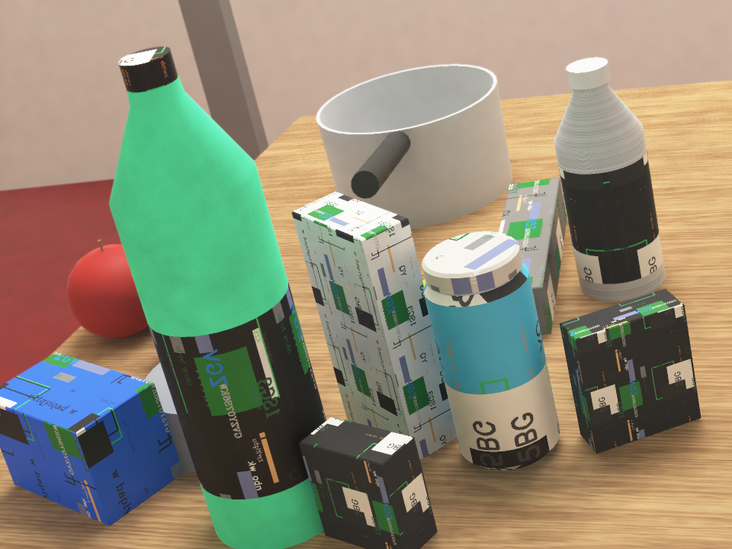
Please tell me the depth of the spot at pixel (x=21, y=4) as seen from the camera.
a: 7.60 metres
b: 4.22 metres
b
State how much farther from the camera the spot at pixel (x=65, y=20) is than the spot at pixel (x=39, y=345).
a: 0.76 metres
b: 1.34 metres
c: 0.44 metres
a
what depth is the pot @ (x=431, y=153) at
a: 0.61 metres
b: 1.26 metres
b
